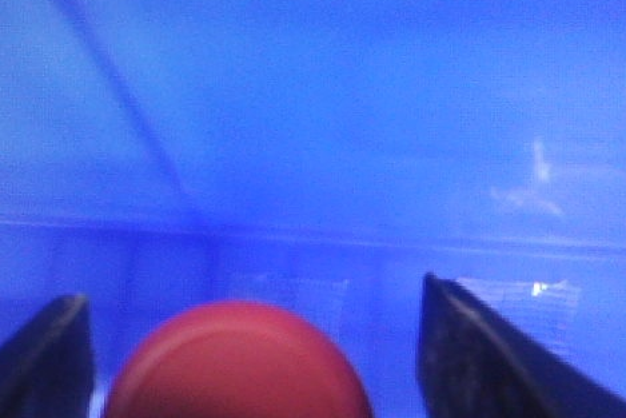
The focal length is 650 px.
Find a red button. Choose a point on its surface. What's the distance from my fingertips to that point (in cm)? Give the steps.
Where the fingertips would meet: pixel (254, 335), depth ~ 11.7 cm
Red button: pixel (238, 399), depth ~ 9.1 cm
Forward = object depth - fingertip depth = 9.1 - 11.7 = -2.6 cm
Right of the fingertips ~ -0.2 cm
Down from the fingertips ~ 0.2 cm
Total distance = sqrt(forward**2 + right**2 + down**2) = sqrt((-2.6)**2 + (-0.2)**2 + 0.2**2) = 2.6 cm
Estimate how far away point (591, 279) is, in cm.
15.8
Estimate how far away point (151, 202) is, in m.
0.152
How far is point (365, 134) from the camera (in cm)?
10.8
